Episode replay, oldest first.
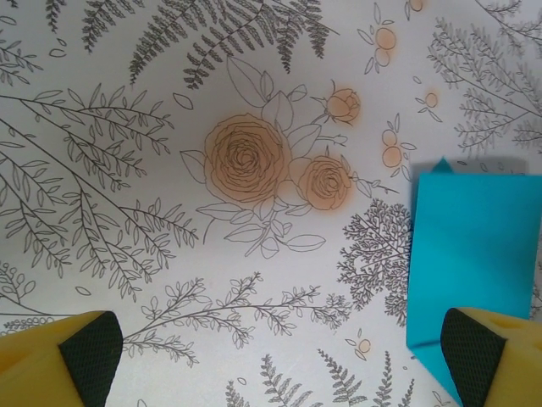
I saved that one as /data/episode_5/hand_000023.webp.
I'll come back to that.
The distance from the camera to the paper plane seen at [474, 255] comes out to 20.0 centimetres.
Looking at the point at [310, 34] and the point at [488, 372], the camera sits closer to the point at [488, 372].
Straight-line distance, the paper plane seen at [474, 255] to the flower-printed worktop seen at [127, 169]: 19.8 centimetres.
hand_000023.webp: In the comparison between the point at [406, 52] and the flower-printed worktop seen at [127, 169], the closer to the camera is the flower-printed worktop seen at [127, 169].
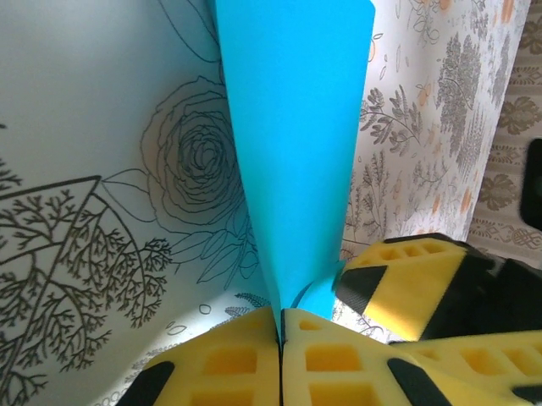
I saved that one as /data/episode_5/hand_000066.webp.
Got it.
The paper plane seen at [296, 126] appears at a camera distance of 10.3 centimetres.
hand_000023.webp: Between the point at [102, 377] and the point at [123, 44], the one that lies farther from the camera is the point at [123, 44].
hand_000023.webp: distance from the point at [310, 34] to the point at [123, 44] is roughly 8.3 centimetres
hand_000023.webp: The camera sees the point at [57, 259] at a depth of 12.2 centimetres.
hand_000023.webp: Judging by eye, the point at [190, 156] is 13.8 centimetres from the camera.
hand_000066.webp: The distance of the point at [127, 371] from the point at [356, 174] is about 12.6 centimetres.
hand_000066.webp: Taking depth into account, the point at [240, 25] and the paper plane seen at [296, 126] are 3.4 centimetres apart.
